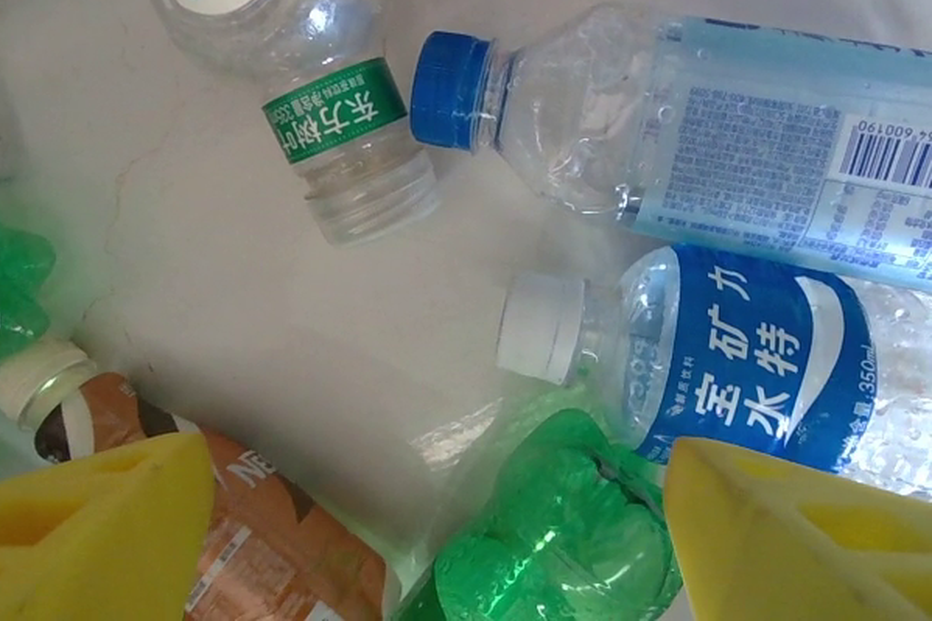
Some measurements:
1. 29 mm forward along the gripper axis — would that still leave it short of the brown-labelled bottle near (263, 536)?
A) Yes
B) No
A)
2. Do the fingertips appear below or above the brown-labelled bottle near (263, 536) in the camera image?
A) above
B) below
A)
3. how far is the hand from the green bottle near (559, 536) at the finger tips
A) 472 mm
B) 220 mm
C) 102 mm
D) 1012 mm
C)
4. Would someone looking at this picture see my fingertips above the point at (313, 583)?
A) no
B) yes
B)
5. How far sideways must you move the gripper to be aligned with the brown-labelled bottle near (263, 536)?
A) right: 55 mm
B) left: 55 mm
B)
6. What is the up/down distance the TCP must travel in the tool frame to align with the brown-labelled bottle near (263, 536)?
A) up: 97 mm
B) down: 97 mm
B)
